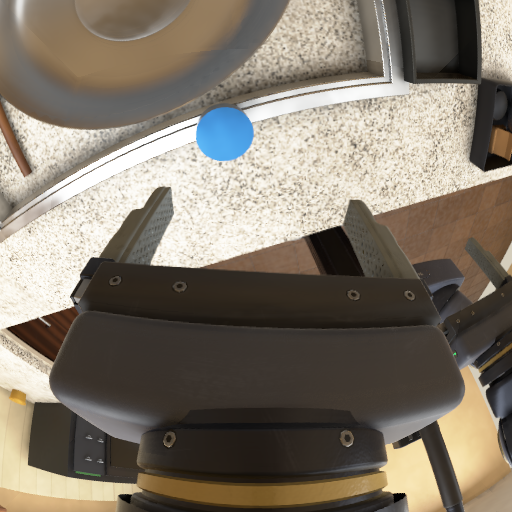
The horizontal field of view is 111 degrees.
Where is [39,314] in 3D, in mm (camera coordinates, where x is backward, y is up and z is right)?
(-487, -145, -535)

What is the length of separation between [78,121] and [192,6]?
0.17 m

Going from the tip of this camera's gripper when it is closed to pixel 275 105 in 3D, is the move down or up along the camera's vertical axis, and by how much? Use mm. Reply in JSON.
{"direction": "up", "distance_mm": 134}

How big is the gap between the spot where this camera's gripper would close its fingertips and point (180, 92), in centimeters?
15.4

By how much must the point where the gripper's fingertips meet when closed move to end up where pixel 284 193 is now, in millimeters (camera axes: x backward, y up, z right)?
(-231, 63, 40)

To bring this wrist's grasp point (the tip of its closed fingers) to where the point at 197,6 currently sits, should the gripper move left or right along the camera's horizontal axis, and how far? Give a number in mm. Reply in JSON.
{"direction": "left", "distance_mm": 66}

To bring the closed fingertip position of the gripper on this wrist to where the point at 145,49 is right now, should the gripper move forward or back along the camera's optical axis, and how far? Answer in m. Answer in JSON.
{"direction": "forward", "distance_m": 0.050}

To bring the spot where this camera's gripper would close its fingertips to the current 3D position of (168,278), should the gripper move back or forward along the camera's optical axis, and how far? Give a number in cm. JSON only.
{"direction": "back", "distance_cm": 8.7}

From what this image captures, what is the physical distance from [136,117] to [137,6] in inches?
5.81

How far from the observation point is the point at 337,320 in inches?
2.61

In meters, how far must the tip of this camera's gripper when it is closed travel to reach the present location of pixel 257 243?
0.29

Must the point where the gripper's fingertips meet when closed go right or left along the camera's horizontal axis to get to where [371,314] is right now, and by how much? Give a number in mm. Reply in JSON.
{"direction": "right", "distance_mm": 30}

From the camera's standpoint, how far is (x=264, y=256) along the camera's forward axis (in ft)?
5.72

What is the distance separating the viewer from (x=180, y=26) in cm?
20.2

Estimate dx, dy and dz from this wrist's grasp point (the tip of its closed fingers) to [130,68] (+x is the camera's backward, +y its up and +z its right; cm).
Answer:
(-5.6, 17.5, -14.1)

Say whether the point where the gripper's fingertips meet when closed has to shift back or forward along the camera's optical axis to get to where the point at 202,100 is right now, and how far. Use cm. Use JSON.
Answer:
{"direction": "forward", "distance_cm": 11.8}

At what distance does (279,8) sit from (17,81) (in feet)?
0.89

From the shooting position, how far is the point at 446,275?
55.3 centimetres

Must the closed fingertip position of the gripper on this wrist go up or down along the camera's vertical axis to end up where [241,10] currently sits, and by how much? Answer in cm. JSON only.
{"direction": "up", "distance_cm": 21.9}

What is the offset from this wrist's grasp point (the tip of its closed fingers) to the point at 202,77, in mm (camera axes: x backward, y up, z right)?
(-48, 139, -54)
